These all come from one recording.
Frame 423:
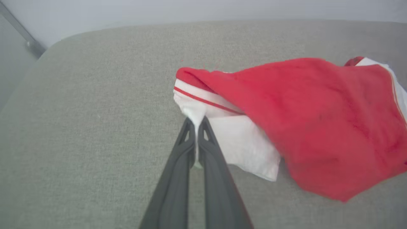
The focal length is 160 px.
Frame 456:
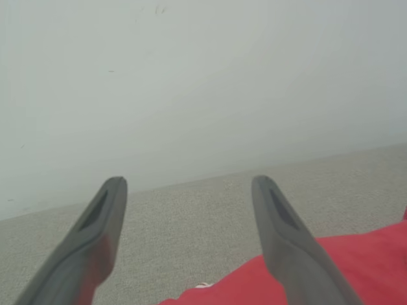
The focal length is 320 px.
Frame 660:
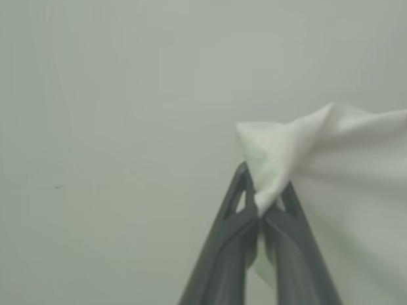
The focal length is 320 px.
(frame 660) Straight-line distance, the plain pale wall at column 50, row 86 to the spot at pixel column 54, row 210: 244 mm.
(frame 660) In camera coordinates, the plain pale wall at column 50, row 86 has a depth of 536 mm.
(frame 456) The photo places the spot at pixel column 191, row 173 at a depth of 683 mm.
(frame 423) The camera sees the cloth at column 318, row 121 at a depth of 138 mm.
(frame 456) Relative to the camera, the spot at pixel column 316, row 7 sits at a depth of 599 mm.
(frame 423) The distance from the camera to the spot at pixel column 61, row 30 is 526 mm.
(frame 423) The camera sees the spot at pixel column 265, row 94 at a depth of 153 mm.
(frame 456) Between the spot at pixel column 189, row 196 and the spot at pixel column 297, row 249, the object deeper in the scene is the spot at pixel column 189, row 196.
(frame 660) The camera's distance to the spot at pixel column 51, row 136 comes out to 549 mm.
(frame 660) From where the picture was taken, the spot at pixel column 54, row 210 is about 656 mm away.
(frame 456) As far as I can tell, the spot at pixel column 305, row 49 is 625 mm from the camera.
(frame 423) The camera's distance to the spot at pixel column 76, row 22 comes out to 509 mm.
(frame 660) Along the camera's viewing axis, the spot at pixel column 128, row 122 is 541 mm out.
